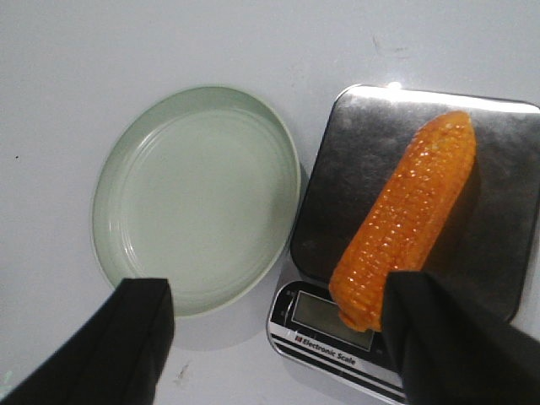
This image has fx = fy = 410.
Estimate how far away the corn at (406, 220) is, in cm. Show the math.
True span ≈ 13.3 cm
Opposite edges: (345, 322), (468, 117)
Span in pixels = √((468 − 345)² + (322 − 117)²) = 239 px
Distance from the camera = focal length × true span ÷ span in pixels = 410 × 13.3 ÷ 239 = 22.8 cm
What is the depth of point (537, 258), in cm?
26.0
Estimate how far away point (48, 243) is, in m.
0.424
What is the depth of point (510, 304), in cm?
22.8
